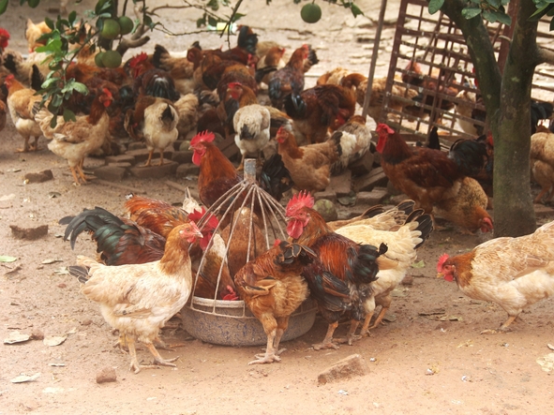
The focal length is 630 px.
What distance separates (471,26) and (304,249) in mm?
2901

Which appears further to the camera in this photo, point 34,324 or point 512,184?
point 512,184

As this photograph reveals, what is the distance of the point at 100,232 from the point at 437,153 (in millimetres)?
3954

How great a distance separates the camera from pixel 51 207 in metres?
7.58

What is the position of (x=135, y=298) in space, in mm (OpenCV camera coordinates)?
(-992, 637, 4379)

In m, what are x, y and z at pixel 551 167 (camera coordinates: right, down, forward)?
(3.21, -0.47, 7.43)

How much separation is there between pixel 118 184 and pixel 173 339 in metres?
3.78

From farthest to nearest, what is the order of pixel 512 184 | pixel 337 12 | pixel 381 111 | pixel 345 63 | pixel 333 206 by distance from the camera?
pixel 337 12, pixel 345 63, pixel 381 111, pixel 333 206, pixel 512 184

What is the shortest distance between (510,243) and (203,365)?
2557 mm

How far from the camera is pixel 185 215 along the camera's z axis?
5778 mm

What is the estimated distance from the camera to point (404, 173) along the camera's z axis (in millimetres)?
7092

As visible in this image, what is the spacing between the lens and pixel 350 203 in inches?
316

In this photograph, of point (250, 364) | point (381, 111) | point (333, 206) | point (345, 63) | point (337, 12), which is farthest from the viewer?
point (337, 12)

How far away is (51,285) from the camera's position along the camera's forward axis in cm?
581

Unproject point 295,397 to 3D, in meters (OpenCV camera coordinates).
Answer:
(0.12, 1.21, 3.99)

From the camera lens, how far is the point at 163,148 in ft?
28.6

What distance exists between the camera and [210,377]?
14.5ft

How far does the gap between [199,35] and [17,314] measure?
43.0 feet

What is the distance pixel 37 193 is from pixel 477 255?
556 cm

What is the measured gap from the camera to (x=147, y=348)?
4883 millimetres

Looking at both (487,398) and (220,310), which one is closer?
(487,398)

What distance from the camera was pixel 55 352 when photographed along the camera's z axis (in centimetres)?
473

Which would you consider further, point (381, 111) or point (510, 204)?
point (381, 111)
